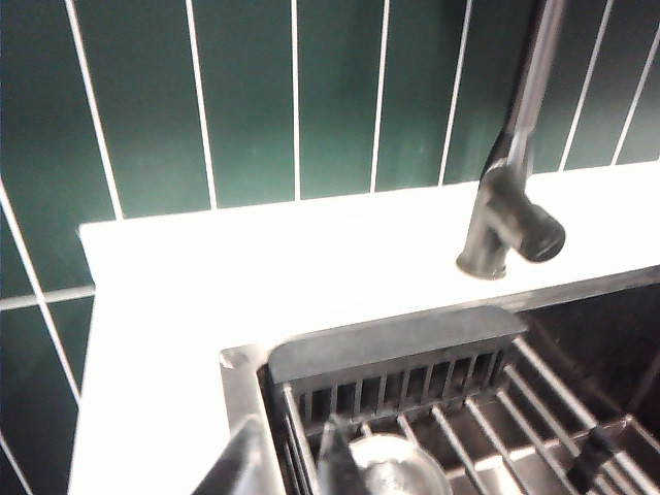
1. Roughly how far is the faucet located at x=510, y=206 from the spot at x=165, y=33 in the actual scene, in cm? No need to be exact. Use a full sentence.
The real-world distance between the faucet located at x=510, y=206 and the spot at x=165, y=33 is approximately 29 centimetres.
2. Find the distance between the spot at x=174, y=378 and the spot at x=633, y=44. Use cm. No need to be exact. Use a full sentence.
The spot at x=174, y=378 and the spot at x=633, y=44 are 53 centimetres apart.
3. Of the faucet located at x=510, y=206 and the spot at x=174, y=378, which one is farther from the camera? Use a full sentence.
Given the spot at x=174, y=378 and the faucet located at x=510, y=206, the farther one from the lens is the faucet located at x=510, y=206.
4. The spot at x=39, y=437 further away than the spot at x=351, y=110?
yes
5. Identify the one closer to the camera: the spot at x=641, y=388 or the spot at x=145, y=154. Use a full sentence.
Comparing how far the spot at x=641, y=388 and the spot at x=145, y=154 are from the camera, the nearer is the spot at x=145, y=154.
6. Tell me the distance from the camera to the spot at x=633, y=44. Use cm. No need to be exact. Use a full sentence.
Looking through the camera, the spot at x=633, y=44 is about 48 centimetres away.
